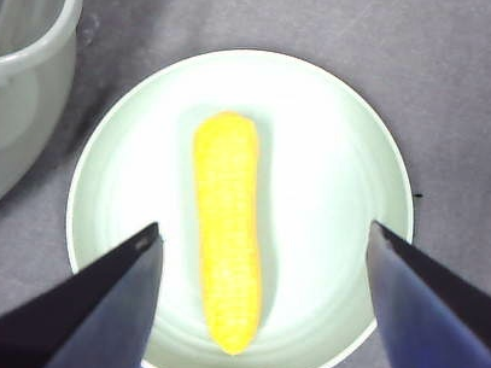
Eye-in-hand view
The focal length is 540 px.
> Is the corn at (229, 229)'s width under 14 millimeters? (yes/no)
no
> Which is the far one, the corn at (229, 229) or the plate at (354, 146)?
the plate
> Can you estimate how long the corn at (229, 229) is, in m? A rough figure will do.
0.13 meters
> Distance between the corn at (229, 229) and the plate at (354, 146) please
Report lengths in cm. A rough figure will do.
10 centimeters
